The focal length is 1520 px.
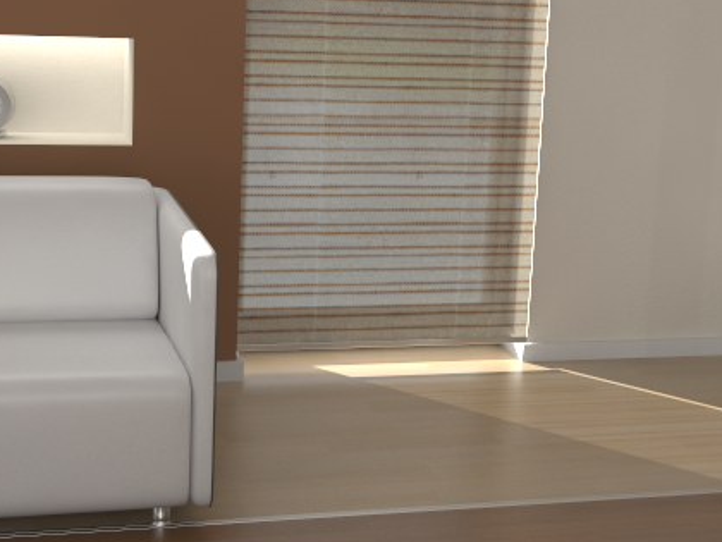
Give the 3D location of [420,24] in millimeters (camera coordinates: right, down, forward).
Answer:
(186, -768, 4740)

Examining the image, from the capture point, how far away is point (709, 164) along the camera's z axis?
5124 mm

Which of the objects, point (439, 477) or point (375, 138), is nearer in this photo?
point (439, 477)

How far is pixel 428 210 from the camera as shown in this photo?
489 centimetres

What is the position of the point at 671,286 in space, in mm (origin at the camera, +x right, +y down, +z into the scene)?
(1062, 53, 5189)

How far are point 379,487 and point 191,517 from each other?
20.1 inches

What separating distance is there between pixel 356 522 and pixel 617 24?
2.06 metres

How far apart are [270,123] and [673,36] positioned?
1.37m

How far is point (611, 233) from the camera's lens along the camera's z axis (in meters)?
5.09

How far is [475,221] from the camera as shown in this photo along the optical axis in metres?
4.94

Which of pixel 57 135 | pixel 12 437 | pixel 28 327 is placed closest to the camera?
pixel 12 437

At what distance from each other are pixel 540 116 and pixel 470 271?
55cm

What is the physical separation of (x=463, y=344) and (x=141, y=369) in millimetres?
1949

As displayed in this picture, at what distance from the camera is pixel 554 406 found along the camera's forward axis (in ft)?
15.2

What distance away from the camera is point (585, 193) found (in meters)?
5.03

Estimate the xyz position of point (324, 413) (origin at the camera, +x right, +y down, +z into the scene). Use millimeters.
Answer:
(-107, 416, 4467)

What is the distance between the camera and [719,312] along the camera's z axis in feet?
17.3

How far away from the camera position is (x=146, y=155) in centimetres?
454

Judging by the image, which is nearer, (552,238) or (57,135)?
(57,135)

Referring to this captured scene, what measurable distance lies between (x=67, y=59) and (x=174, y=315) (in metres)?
1.25

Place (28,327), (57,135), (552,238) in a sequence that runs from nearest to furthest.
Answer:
1. (28,327)
2. (57,135)
3. (552,238)

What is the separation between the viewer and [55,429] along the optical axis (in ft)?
11.2

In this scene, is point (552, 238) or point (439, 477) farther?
point (552, 238)
